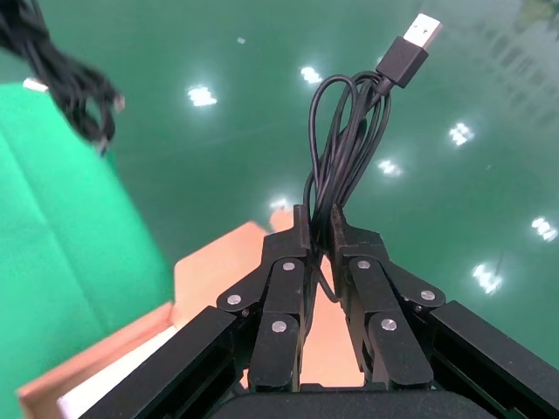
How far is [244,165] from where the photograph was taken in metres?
0.765

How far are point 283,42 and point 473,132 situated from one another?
2.008 ft

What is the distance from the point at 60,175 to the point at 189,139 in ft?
0.779

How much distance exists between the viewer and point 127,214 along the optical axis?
615 mm

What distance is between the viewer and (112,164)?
669mm

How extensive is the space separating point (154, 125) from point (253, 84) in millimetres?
297

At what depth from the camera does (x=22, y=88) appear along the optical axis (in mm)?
703

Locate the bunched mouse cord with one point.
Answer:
(346, 148)

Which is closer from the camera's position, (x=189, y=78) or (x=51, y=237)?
(x=51, y=237)

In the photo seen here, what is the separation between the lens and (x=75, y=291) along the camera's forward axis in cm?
51.9

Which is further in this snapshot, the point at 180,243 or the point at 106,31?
the point at 106,31

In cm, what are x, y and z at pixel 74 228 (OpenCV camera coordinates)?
(-30.3, 2.8, 57.4)

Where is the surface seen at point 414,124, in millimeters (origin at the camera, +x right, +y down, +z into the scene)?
(360, -227, 1001)

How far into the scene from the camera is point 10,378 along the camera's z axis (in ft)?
1.448

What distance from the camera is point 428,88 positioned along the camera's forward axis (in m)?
1.139

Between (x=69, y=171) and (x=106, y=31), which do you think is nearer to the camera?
(x=69, y=171)

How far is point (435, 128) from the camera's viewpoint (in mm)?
1023

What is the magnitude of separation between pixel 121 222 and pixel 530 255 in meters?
0.863
